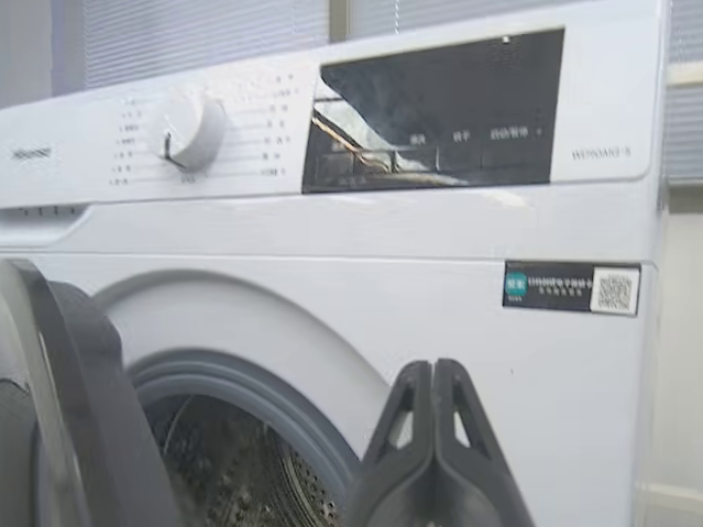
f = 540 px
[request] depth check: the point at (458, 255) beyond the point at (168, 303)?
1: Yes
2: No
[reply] 2
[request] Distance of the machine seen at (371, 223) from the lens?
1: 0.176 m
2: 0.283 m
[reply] 2
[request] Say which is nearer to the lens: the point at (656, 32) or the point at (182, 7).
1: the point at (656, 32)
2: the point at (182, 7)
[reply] 1
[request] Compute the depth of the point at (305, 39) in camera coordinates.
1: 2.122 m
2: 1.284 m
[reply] 2
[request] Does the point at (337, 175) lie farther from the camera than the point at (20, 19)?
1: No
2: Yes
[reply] 1
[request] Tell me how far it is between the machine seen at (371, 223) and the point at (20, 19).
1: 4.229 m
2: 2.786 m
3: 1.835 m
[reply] 3
